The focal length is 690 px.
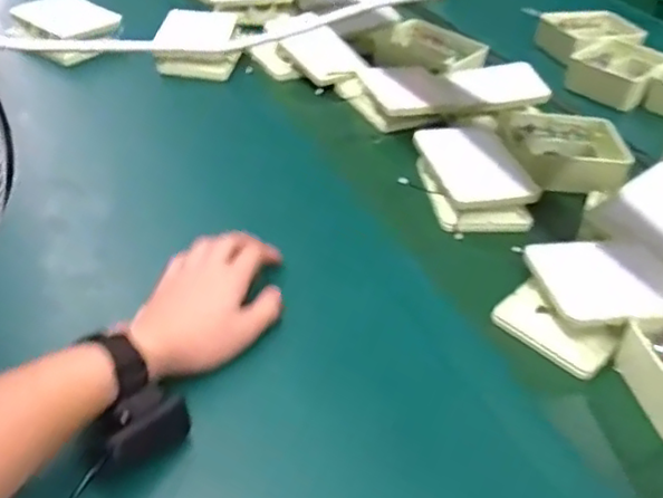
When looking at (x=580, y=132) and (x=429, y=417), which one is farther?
(x=580, y=132)

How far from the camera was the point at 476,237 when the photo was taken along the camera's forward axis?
0.740 m

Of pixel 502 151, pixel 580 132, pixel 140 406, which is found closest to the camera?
pixel 140 406

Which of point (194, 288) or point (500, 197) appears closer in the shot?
point (194, 288)

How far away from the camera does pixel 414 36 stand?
3.449ft

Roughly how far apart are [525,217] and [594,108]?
359 mm

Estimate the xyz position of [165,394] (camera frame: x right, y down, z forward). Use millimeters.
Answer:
(-117, 103, 489)

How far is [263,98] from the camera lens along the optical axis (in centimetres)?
95.0

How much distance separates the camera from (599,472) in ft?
1.655

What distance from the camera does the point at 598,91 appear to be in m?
0.988

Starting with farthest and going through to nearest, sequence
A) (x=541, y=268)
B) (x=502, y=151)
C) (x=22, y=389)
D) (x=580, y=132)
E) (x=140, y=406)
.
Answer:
(x=580, y=132) > (x=502, y=151) > (x=541, y=268) > (x=140, y=406) > (x=22, y=389)

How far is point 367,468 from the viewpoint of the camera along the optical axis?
1.749 ft

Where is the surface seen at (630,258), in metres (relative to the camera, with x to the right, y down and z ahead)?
(0.304, 0.010, 0.706)

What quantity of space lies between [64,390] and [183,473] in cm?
11.6

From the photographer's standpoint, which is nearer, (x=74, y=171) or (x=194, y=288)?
(x=194, y=288)

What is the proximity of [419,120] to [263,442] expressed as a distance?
0.499m

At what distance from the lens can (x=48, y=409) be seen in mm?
411

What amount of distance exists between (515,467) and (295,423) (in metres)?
0.170

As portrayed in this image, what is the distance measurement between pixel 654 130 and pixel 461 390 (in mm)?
592

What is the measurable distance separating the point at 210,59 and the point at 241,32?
0.082 metres

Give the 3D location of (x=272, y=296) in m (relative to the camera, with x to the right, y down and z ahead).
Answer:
(-0.050, 0.041, 0.596)

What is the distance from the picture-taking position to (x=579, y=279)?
2.045 feet

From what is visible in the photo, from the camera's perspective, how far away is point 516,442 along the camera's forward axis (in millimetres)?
536
